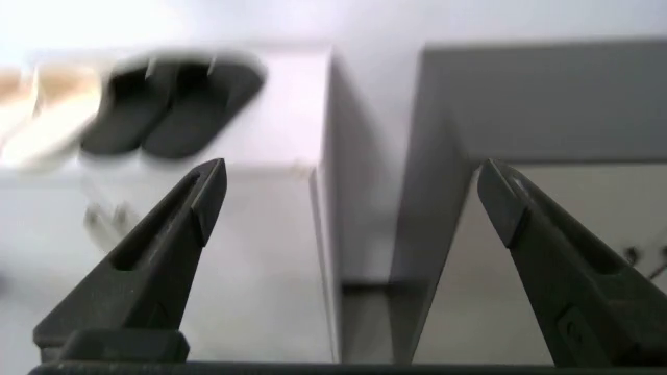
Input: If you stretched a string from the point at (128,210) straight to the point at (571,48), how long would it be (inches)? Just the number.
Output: 31
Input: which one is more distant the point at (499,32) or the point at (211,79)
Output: point at (499,32)
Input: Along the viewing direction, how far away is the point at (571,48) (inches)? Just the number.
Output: 24
